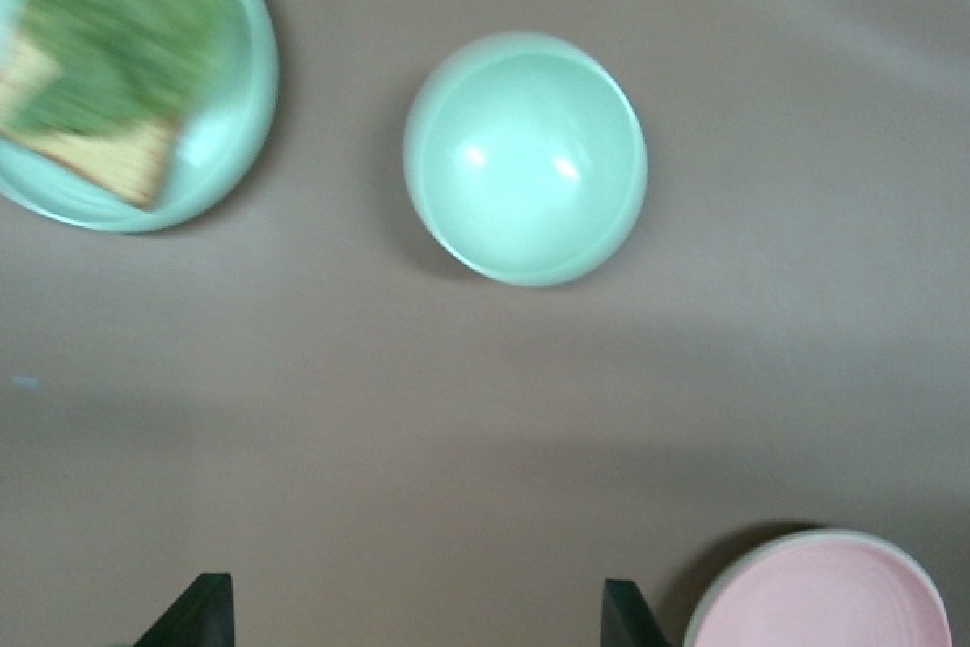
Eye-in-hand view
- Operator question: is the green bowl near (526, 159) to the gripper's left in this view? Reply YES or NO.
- NO.
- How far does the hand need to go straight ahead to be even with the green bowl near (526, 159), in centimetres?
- 25.3 centimetres.
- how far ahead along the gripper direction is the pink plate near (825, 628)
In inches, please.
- 11.1 inches.
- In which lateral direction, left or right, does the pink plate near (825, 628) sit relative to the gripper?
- Right.
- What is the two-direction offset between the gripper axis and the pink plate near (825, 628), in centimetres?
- Right by 28.1 centimetres, then down by 14.9 centimetres.
